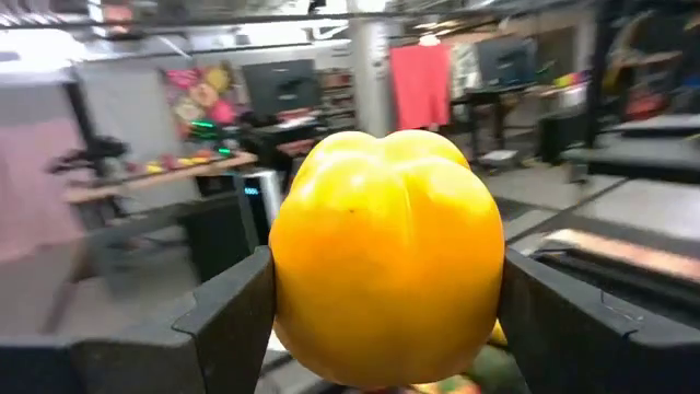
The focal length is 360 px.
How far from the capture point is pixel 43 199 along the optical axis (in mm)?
3416

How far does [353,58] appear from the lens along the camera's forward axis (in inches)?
213.71

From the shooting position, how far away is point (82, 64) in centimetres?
341.4

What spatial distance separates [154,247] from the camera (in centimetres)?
319.4

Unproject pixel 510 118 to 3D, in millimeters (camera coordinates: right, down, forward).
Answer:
(2061, -1072, 4629)

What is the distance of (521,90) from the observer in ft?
12.525

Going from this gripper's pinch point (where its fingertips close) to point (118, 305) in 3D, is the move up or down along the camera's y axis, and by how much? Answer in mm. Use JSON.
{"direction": "down", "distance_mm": 704}

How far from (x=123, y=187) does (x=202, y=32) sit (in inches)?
94.94

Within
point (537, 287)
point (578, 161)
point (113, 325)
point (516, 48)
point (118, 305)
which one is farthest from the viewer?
point (516, 48)

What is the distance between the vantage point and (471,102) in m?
4.051

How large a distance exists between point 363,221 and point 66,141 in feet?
14.554

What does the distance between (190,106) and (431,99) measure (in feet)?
11.722

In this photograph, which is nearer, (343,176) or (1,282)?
(343,176)

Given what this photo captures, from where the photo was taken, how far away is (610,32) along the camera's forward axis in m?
0.850

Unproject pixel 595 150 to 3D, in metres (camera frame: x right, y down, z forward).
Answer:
(0.671, -0.138, 0.972)

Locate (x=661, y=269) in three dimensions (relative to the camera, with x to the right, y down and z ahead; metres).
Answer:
(0.556, 0.125, 0.632)

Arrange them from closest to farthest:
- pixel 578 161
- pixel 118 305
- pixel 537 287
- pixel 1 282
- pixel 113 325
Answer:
pixel 537 287
pixel 578 161
pixel 113 325
pixel 118 305
pixel 1 282

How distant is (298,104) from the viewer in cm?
294.3

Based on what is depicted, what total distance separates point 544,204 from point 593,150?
2.421 metres

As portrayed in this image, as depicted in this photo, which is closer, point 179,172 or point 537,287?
point 537,287

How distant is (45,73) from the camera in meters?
3.327

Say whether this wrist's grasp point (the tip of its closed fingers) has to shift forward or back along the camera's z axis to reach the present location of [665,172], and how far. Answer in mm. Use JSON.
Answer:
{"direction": "forward", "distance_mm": 736}

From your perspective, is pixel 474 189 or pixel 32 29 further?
pixel 32 29

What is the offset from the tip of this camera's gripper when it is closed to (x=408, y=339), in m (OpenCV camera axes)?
(0.004, 0.016, -0.021)

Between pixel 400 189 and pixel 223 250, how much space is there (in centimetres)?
271.4

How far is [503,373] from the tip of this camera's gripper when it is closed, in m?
0.418

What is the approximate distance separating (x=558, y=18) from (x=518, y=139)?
5.337 ft
